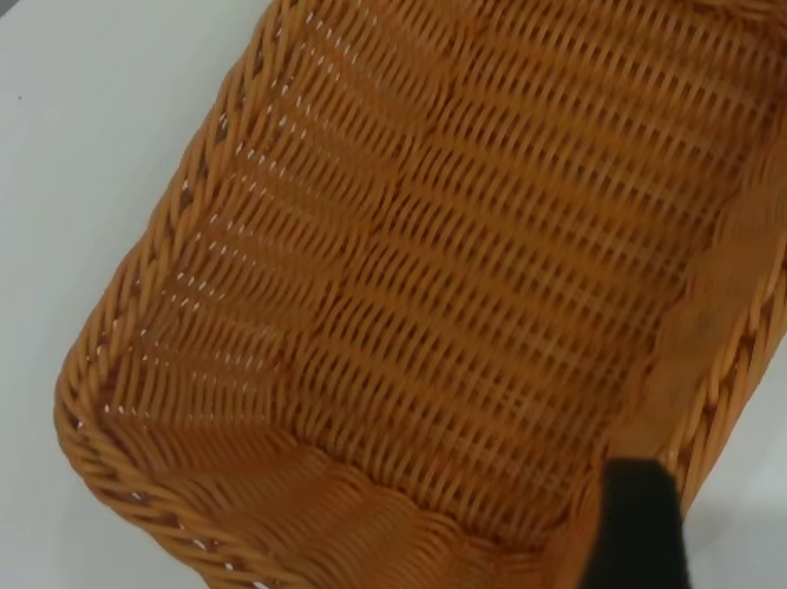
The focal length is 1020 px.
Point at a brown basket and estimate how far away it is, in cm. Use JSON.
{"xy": [508, 203], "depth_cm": 40.6}
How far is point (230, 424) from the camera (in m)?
0.39
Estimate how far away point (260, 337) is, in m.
0.40
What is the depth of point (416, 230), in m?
0.41
